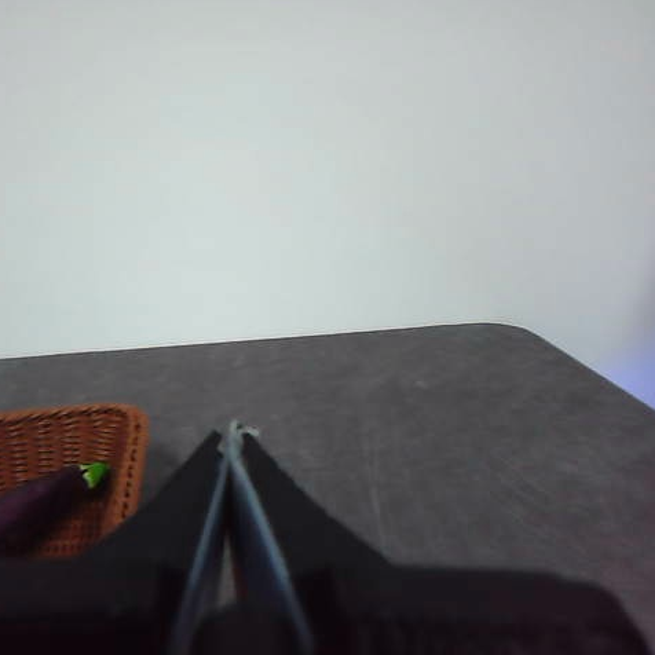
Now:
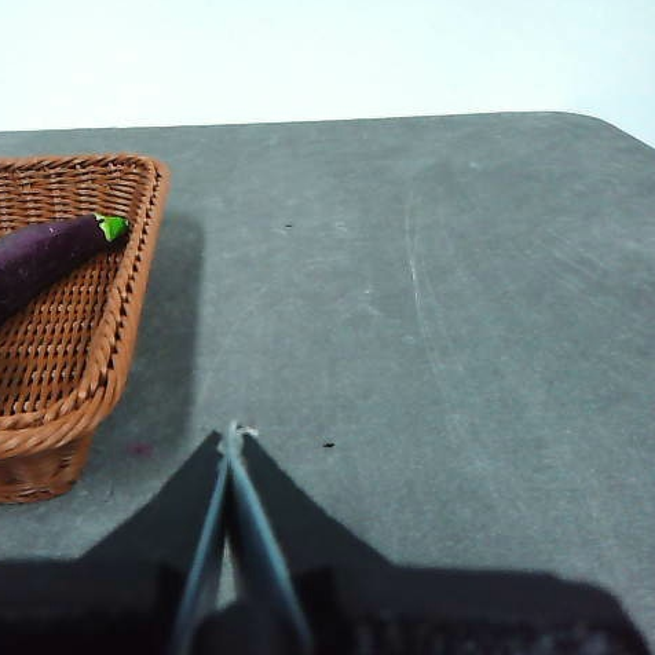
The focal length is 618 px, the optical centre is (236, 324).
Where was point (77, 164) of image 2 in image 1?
[63, 415]
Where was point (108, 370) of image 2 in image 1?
out of view
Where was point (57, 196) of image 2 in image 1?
[43, 445]
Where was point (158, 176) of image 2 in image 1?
[138, 427]
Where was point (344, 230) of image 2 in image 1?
[309, 459]
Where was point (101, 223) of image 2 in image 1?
[84, 473]
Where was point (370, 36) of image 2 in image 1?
[319, 270]
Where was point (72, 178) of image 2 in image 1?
[57, 428]
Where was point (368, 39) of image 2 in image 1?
[317, 272]
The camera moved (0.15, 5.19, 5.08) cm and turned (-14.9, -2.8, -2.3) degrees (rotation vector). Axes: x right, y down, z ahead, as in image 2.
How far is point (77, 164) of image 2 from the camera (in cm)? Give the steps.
In image 1: (63, 415)
Lens distortion: small
Corrected for the turn = (63, 415) rotated by (14.9, 2.8, 2.3) degrees = (95, 247)
Shift in y = 247 − 164 = 83 px
Pixels from centre = 247 − 324 = -77 px
Depth = (focal length × move down − pixels from centre × move ahead) / shift = (618 × 5.19 − (-77) × 5.08) / 83 = (3207.42 − (-391.16)) / 83 = 3598.58 / 83 = 43.4 cm
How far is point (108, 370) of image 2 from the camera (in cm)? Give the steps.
In image 1: out of view, so can't triangulate
Depth by eye ≈ 24.2 cm
